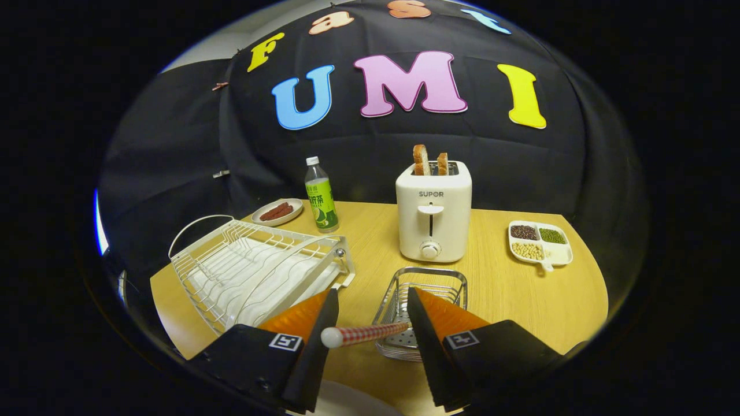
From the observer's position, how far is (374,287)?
10.95 inches

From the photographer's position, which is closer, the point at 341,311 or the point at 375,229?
the point at 341,311

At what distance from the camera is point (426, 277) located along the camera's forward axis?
283 millimetres

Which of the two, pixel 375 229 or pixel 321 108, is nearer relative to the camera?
pixel 375 229

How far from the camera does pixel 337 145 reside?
0.620 meters

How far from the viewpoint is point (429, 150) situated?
538mm

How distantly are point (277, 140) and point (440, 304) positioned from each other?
2.826ft

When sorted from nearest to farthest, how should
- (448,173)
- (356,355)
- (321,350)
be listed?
(321,350) → (356,355) → (448,173)

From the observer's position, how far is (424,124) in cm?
50.4

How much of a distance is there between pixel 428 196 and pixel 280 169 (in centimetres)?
72.6

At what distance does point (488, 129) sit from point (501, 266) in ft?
1.509

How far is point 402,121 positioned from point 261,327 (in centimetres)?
62.3

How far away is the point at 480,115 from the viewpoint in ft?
1.421

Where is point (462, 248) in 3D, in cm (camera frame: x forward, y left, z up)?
(29.1, -14.6, -6.2)

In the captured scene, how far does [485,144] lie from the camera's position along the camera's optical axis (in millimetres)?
472

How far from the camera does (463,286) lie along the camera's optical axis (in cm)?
14.9

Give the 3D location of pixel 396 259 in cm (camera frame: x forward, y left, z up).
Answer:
(34.3, -3.9, -9.2)

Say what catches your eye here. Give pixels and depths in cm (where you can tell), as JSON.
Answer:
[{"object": "white toaster", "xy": [433, 214], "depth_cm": 26.3}, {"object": "wooden desk", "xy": [520, 300], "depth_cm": 18.8}, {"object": "small oval dish", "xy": [277, 212], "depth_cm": 59.5}, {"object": "white divided tray", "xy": [558, 252]}, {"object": "spoon", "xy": [363, 334]}, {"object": "upright green-labelled bottle", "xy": [321, 196], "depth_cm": 42.3}]
